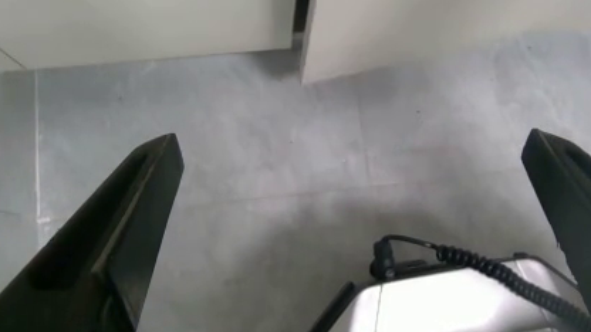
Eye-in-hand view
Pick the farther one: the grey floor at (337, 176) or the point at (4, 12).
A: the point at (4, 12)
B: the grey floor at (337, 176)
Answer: B
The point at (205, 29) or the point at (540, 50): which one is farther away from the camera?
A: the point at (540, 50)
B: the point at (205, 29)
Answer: A
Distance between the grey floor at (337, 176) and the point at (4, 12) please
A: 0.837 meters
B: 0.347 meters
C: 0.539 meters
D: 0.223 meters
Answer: C
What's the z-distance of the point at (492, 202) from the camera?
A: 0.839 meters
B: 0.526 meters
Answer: A
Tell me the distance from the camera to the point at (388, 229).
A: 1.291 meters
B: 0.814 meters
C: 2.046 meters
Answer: B
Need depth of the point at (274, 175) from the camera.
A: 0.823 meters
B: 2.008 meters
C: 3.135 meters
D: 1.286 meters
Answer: A
